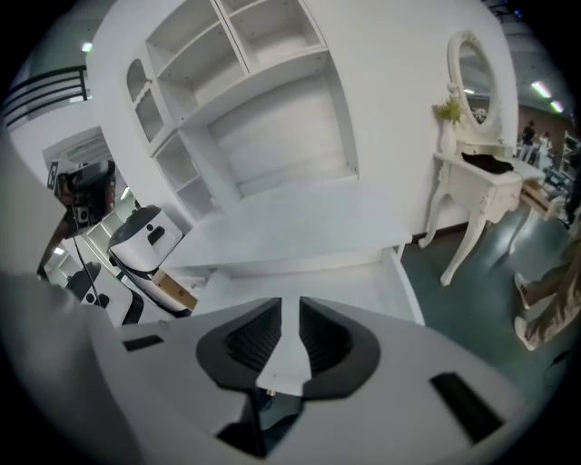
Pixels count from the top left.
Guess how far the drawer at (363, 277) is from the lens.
It's about 34.9 cm away.
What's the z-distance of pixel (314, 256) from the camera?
Approximately 30.5 cm.
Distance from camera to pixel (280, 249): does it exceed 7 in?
Yes
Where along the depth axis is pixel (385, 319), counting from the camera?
About 6.0 cm.
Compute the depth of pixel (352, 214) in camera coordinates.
36.7 cm, roughly.
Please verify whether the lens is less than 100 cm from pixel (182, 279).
Yes
